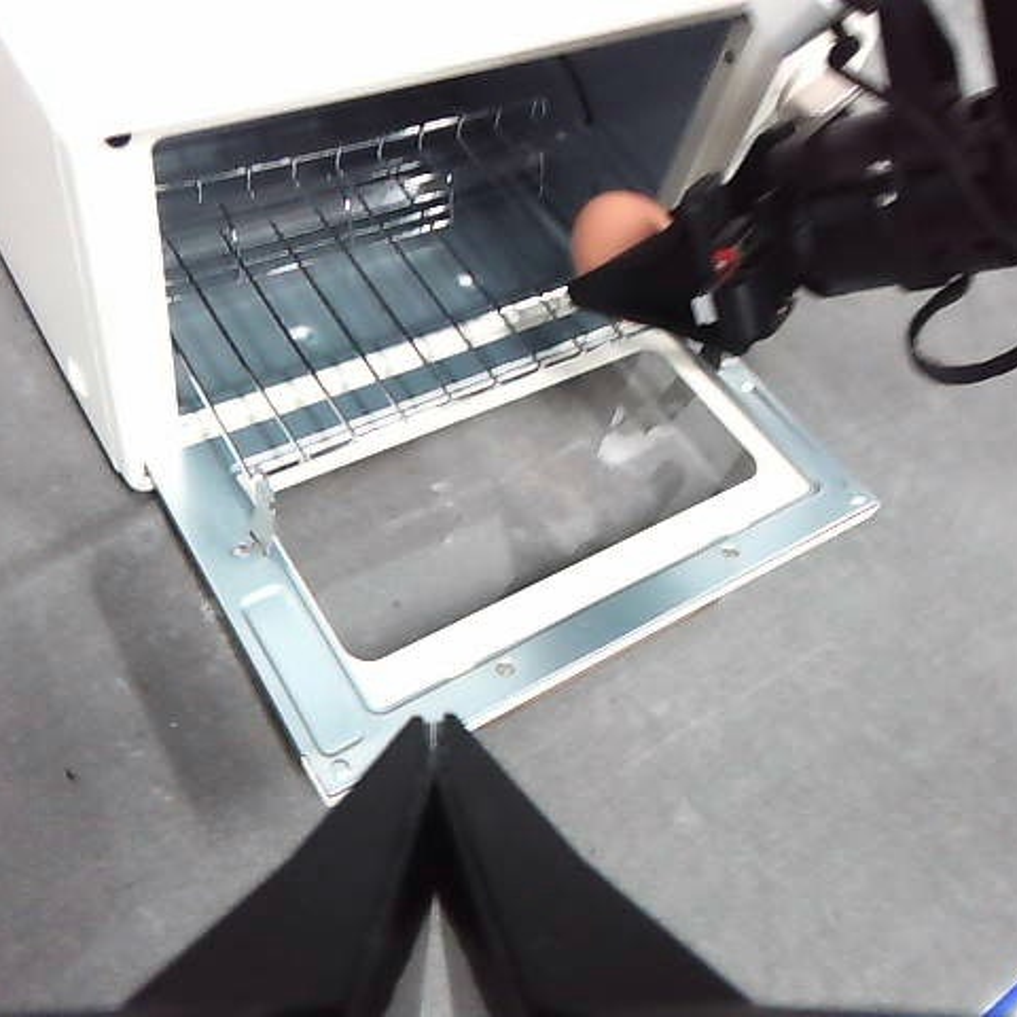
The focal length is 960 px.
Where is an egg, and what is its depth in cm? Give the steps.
Position in the image: (615, 221)
Endpoints: (571, 245), (654, 199)
Apparent size = √((654 - 571)² + (245 - 199)²) = 95 px
Actual size ≈ 4.2 cm
Depth = focal length · actual size / apparent size = 960 · 4.2 / 95 = 42.4 cm
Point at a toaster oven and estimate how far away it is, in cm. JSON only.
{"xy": [280, 223], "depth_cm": 52.6}
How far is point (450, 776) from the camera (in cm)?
10.1
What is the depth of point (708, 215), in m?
0.388
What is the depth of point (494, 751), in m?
0.400
